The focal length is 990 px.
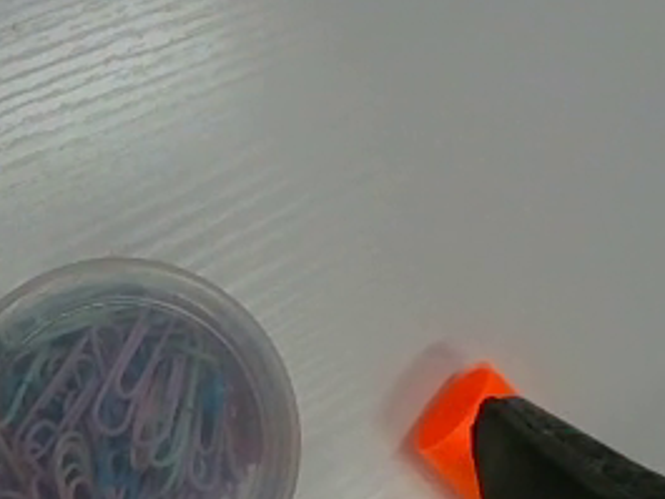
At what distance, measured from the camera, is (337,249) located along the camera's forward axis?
21.9 cm

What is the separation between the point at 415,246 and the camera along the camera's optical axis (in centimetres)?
22.8

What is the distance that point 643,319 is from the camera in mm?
255

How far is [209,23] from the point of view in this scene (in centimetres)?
20.9

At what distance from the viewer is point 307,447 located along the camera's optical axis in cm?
21.4

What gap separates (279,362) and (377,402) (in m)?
0.026

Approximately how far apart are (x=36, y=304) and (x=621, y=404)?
147mm

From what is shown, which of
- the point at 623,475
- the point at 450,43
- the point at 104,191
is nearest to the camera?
the point at 623,475

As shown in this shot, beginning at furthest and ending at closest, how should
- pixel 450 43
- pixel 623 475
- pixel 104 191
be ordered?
pixel 450 43, pixel 104 191, pixel 623 475

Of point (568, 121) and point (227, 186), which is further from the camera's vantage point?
point (568, 121)

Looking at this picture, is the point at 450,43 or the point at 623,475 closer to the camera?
the point at 623,475

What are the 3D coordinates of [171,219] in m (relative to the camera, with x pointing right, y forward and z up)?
(-0.034, 0.203, 0.006)

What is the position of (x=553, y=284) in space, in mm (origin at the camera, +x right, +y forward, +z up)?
(53, 244, -9)

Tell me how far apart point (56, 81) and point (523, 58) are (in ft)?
0.367

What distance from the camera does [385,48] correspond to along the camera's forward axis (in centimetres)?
22.7

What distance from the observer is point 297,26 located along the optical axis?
0.714ft

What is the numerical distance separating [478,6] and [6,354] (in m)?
0.135

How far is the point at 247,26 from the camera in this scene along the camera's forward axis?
0.697 ft

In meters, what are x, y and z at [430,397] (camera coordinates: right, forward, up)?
(0.022, 0.228, -0.034)

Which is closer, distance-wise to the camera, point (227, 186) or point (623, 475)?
point (623, 475)

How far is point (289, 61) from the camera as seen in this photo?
216mm

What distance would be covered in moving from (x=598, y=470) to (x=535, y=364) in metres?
0.132

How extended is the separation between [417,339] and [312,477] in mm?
40
